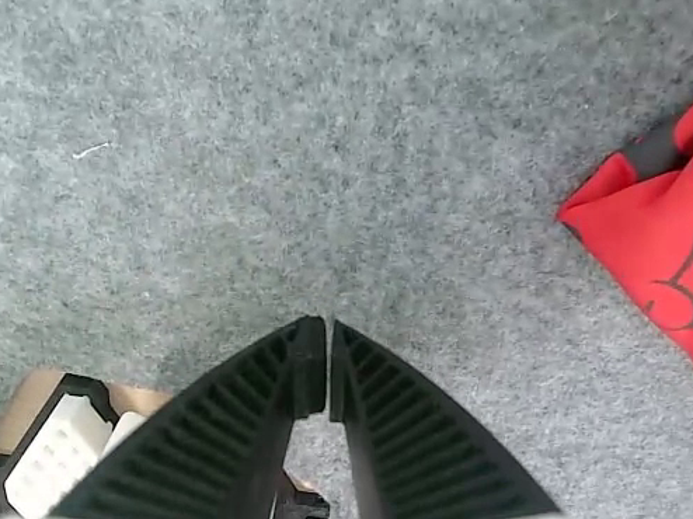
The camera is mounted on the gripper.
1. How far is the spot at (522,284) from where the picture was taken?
8.5 inches
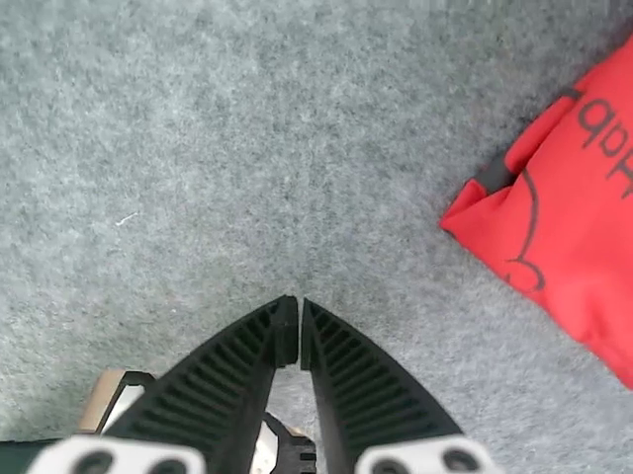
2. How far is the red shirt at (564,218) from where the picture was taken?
7.3 inches
